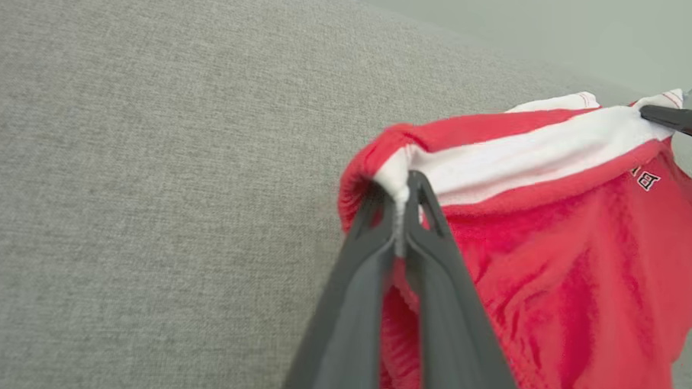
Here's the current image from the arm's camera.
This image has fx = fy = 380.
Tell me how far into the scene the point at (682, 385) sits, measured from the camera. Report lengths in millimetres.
approximately 180 millimetres

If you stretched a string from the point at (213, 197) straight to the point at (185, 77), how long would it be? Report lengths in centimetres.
approximately 7.1 centimetres

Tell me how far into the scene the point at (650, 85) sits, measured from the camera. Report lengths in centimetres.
approximately 84.2 centimetres

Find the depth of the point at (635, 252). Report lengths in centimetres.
approximately 19.6 centimetres

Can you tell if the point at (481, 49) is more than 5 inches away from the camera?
yep

